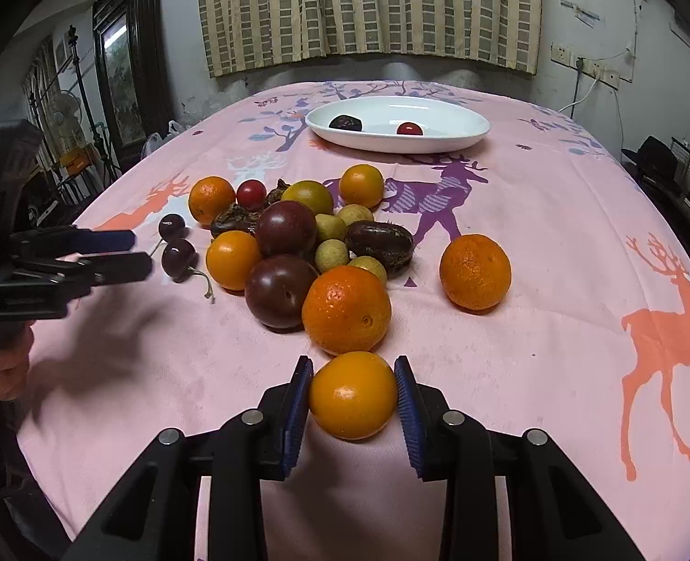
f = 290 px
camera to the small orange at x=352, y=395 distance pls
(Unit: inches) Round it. about 4 inches
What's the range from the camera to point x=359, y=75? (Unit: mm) about 973 millimeters
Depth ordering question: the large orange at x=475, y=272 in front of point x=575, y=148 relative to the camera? yes
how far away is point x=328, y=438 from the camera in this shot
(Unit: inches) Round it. about 4 inches
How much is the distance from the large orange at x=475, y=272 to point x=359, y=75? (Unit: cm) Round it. about 120 centimeters
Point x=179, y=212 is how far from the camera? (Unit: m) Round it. about 0.27 meters
